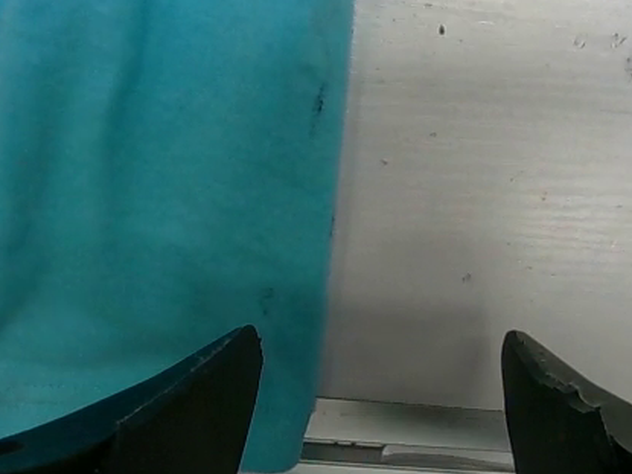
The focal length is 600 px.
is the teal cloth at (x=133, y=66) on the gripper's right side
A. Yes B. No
B
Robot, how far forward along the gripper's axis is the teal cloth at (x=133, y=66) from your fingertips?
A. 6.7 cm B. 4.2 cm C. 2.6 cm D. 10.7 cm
B
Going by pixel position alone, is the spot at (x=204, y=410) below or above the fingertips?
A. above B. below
B
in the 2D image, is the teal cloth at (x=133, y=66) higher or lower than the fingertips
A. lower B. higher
B
